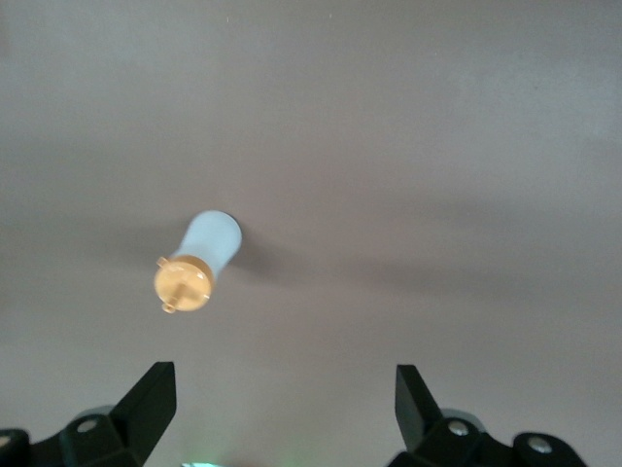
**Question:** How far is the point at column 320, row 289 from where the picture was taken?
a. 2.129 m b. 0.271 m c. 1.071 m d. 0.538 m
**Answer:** d.

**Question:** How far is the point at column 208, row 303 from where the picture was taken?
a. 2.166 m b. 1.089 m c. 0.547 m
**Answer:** c.

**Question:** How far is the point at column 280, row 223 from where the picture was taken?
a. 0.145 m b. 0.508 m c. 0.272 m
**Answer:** b.

